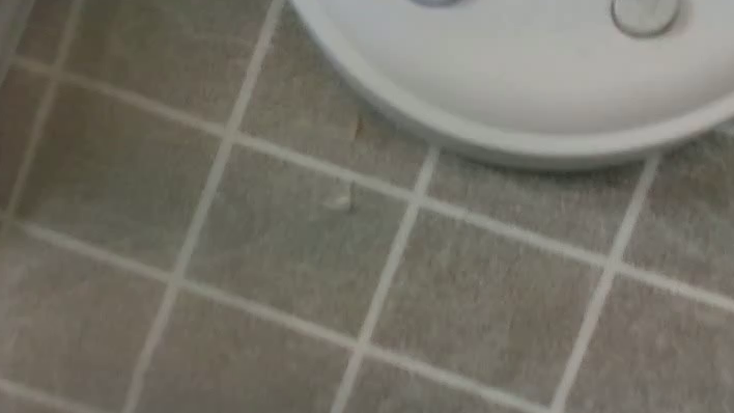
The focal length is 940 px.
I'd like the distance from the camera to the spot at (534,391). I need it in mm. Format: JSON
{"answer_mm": 226}

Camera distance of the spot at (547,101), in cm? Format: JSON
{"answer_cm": 20.0}

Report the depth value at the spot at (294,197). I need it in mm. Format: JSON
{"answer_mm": 232}

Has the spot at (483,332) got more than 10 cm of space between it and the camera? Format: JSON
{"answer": true}

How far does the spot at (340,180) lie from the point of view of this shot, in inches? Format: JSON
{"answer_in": 9.1}

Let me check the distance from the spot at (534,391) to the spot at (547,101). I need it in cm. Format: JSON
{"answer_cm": 7.2}

